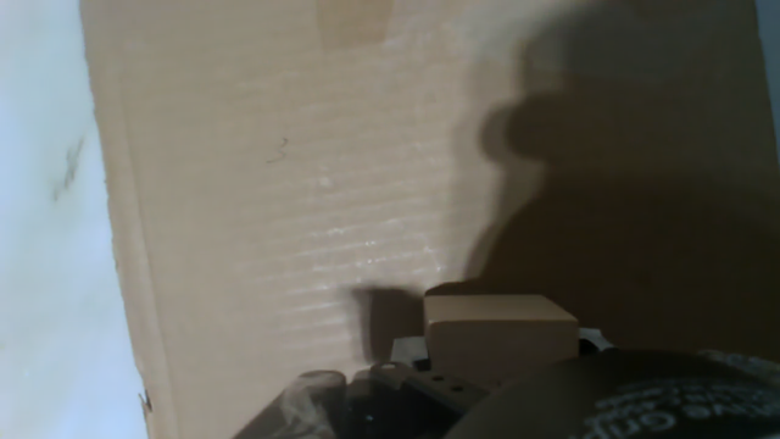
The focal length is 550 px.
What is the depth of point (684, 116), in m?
0.24
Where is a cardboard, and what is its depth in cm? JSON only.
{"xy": [496, 335], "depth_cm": 16.6}
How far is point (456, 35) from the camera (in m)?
0.24
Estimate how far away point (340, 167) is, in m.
0.24
